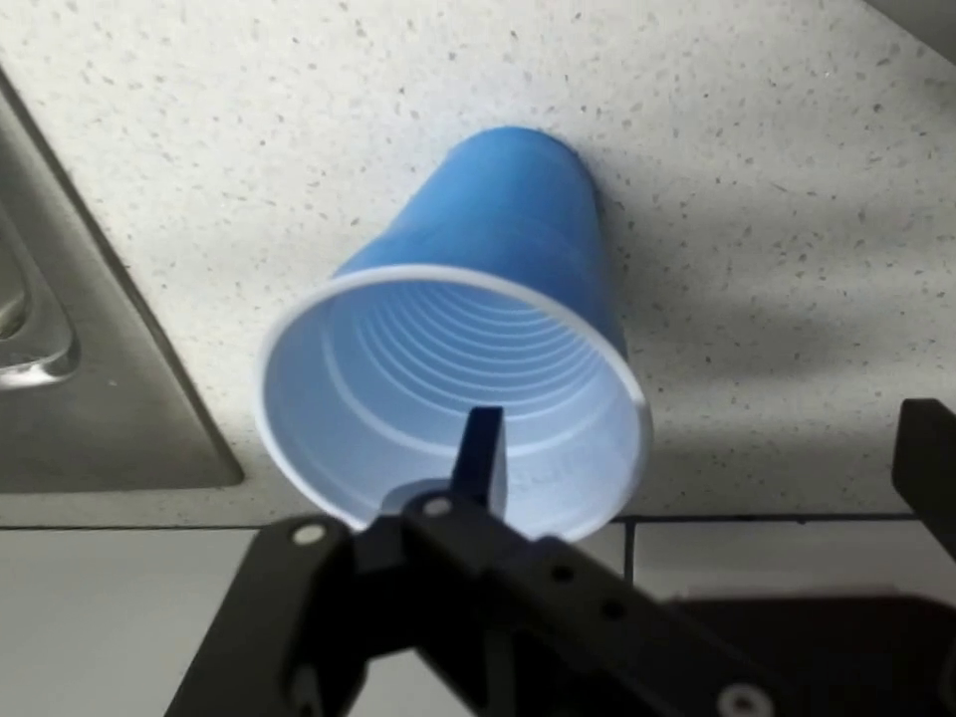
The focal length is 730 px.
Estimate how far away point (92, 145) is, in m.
0.265
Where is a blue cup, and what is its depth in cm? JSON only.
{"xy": [458, 322], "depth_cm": 23.7}
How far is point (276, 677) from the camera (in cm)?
7.9
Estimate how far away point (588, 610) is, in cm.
8.3
